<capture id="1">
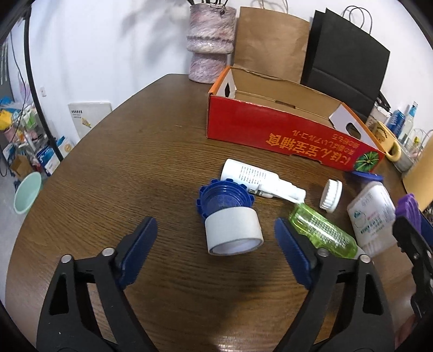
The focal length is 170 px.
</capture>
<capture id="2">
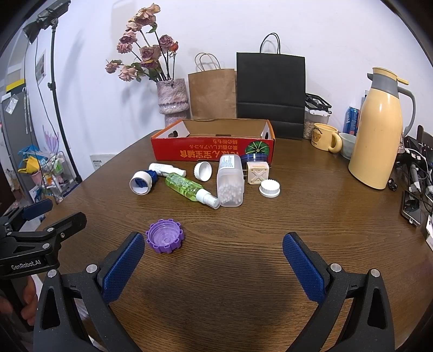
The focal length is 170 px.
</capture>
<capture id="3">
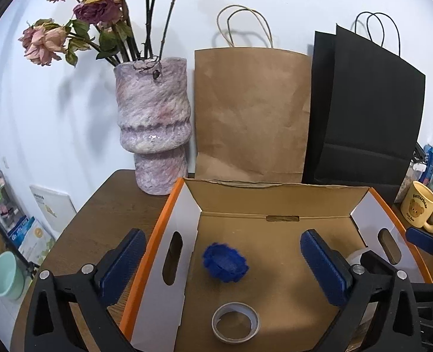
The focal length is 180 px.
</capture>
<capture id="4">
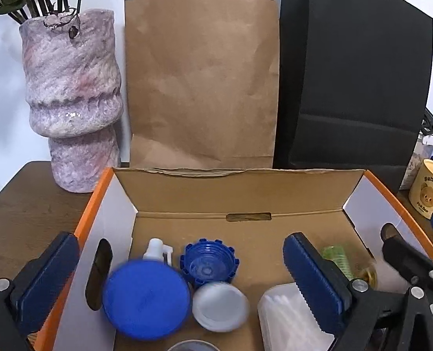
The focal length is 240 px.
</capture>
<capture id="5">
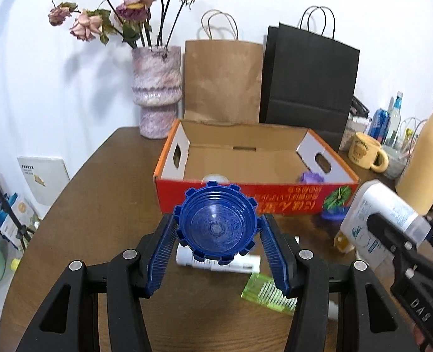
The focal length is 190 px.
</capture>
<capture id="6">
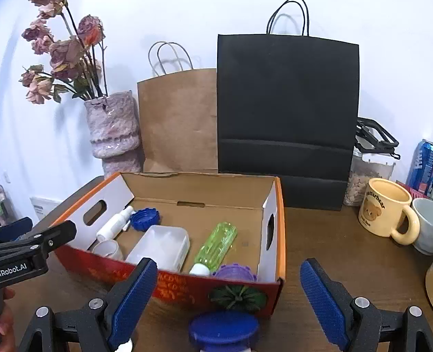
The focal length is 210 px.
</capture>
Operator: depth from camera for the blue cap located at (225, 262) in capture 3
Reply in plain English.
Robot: Seen from the camera, the blue cap located at (225, 262) in capture 3 lies at a depth of 18.7 centimeters.
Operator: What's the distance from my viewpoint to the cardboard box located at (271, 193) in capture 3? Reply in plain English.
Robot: Looking through the camera, the cardboard box located at (271, 193) in capture 3 is about 26.0 centimeters away.
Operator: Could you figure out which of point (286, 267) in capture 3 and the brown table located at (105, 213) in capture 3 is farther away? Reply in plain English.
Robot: Of point (286, 267) in capture 3 and the brown table located at (105, 213) in capture 3, the camera is farther from the brown table located at (105, 213) in capture 3.
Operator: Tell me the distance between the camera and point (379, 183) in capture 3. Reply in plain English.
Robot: The distance between the camera and point (379, 183) in capture 3 comes out to 25.8 centimeters.
